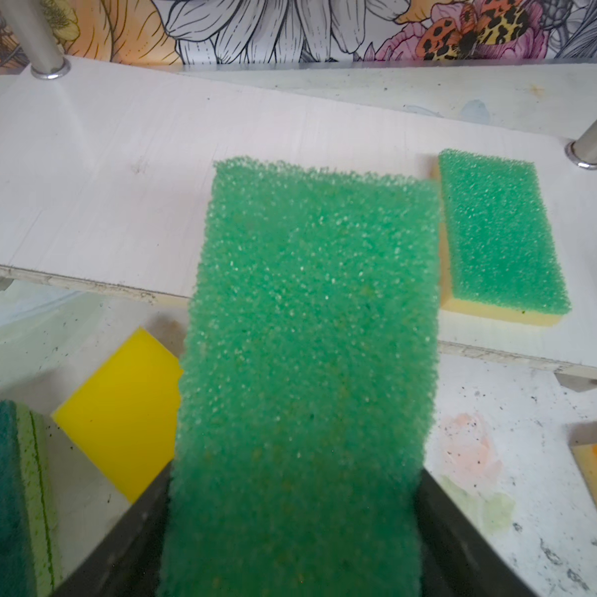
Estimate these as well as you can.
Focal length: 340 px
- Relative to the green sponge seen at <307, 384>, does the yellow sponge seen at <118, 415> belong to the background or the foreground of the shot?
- the background
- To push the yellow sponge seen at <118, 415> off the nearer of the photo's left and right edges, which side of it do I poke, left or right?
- right
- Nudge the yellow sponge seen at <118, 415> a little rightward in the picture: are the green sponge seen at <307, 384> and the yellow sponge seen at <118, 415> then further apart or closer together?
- closer together
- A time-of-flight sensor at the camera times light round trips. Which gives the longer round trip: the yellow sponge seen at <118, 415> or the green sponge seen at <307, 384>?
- the yellow sponge
